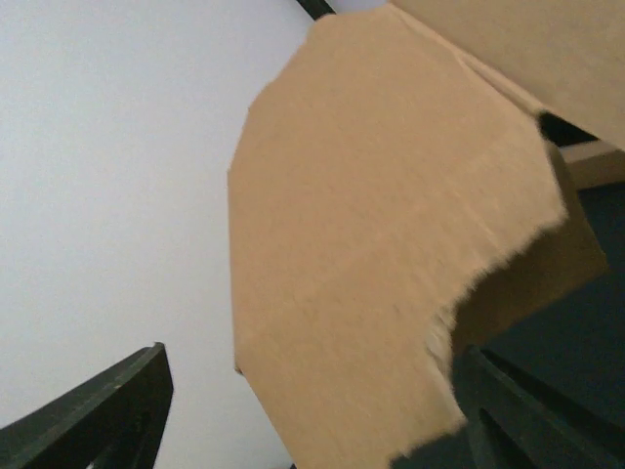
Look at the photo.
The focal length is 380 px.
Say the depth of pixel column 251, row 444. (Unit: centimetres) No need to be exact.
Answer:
60 cm.
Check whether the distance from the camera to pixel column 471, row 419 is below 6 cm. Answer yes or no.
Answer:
No.
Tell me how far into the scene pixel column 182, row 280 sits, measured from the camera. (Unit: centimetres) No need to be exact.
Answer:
59 cm.
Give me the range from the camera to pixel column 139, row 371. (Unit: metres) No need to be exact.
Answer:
0.08 m.
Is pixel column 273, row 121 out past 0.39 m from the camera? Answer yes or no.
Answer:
No.
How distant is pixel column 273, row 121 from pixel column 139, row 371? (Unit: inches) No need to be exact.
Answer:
5 in.
